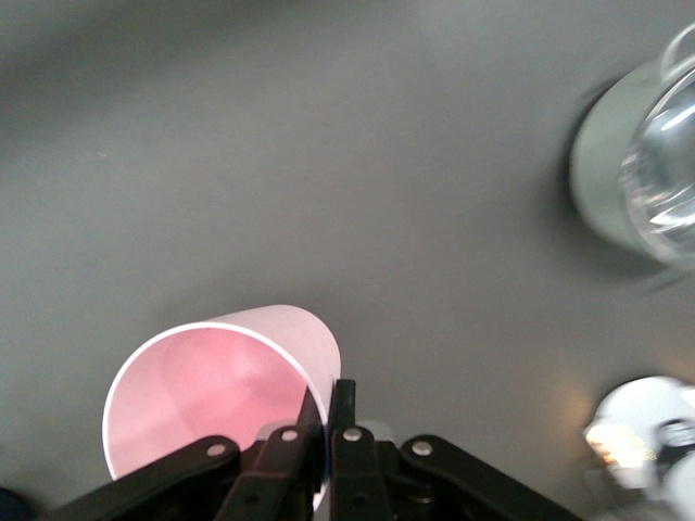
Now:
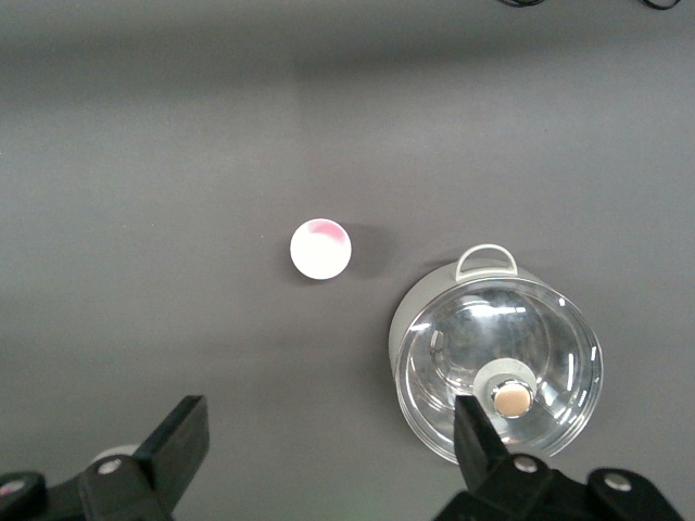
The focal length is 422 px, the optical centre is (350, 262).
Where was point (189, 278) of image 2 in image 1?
[343, 203]
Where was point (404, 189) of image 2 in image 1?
[542, 16]
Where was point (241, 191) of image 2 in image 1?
[368, 89]
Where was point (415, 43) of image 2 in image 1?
out of view
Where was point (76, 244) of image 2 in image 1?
[217, 214]
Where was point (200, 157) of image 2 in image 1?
[312, 69]
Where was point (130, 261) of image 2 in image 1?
[277, 209]
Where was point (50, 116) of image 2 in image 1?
[137, 88]
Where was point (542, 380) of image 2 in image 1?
out of view
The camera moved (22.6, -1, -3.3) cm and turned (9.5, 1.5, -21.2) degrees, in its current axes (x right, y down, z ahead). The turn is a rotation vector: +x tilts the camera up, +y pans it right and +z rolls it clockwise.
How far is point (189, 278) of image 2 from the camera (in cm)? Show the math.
Match in image 1: (343, 203)
Lens distortion: small
Without the rotation = (343, 203) rotated by (-9.5, -1.5, 21.2) degrees = (341, 271)
Disparity in x = 341 − 189 = 152 px
Pixels from centre = 341 − 350 = -9 px
Depth = (focal length × move right − pixels from centre × move ahead) ÷ disparity = (422 × 22.6 − (-9) × (-3.3)) ÷ 152 = (9537.2 − 29.7) ÷ 152 = 9507.5 ÷ 152 = 62.5 cm
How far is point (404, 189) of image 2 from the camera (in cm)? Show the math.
Match in image 1: (542, 16)
Lens distortion: small
Without the rotation = (542, 16) rotated by (-9.5, -1.5, 21.2) degrees = (575, 178)
Disparity in x = 575 − 404 = 171 px
Pixels from centre = 575 − 350 = 225 px
Depth = (focal length × move right − pixels from centre × move ahead) ÷ disparity = (422 × 22.6 − 225 × (-3.3)) ÷ 171 = (9537.2 − (-742.5)) ÷ 171 = 10279.7 ÷ 171 = 60.1 cm
